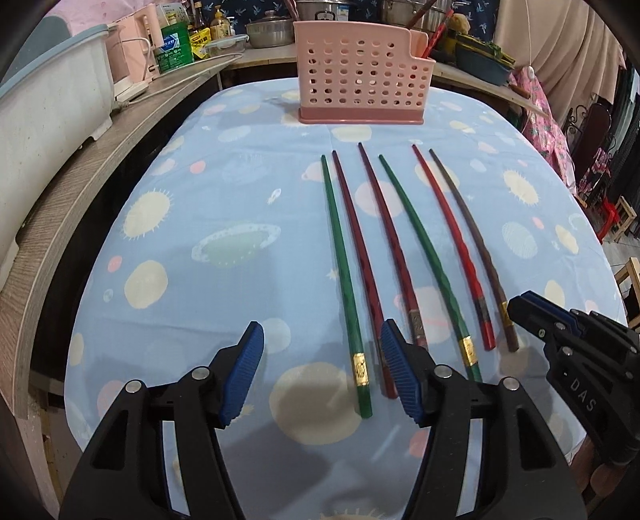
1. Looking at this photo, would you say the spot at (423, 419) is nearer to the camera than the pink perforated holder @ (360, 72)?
Yes.
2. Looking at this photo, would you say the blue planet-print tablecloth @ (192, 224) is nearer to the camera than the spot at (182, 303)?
No.
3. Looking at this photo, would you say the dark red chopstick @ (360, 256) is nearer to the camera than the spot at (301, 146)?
Yes.
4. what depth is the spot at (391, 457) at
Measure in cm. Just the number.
10.6
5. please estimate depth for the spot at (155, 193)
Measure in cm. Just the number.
22.9
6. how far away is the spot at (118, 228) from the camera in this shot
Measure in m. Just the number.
0.204
